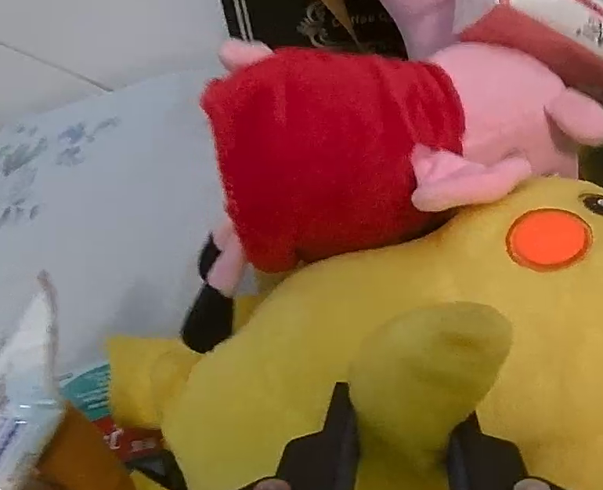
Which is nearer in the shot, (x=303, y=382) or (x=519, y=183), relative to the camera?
(x=303, y=382)

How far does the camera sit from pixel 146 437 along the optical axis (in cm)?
24.4

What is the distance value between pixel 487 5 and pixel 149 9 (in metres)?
0.392

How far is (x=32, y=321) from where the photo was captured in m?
0.148

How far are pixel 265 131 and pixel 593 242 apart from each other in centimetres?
11.7

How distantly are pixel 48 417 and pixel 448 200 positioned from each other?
15.3 cm

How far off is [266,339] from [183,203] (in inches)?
9.55

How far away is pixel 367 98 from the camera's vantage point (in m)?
0.179

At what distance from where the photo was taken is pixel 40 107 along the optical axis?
537 millimetres

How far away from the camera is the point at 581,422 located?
0.328ft

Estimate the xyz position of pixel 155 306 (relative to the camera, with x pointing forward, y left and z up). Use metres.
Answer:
(0.320, 0.102, -0.040)

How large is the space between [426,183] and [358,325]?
0.064 m

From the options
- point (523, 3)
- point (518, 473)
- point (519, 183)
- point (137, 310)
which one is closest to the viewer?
point (518, 473)

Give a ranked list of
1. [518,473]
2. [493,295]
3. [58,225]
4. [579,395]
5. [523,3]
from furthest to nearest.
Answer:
[58,225], [523,3], [493,295], [579,395], [518,473]

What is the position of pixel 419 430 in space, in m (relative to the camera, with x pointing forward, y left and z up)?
(0.101, -0.026, -0.042)

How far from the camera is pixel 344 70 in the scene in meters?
0.184

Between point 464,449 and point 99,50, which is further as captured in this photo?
point 99,50

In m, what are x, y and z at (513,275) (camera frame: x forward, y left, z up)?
(0.126, -0.059, -0.008)

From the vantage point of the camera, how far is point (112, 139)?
1.480ft

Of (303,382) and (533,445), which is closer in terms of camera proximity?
(533,445)

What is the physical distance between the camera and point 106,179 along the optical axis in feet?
1.358

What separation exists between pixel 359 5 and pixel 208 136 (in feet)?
0.581

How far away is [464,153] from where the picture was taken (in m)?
0.187
